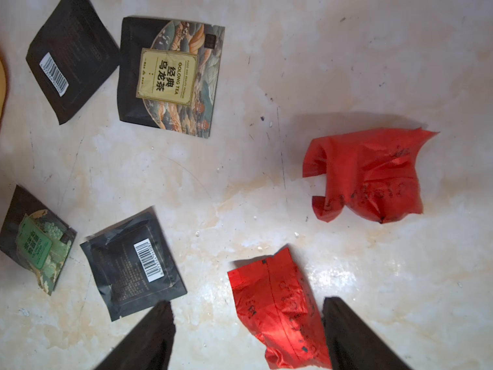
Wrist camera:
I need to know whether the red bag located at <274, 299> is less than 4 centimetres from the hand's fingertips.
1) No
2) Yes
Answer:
1)
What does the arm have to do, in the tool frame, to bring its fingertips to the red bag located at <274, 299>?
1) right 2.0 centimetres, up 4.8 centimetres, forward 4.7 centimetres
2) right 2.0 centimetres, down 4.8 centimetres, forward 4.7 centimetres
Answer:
2)
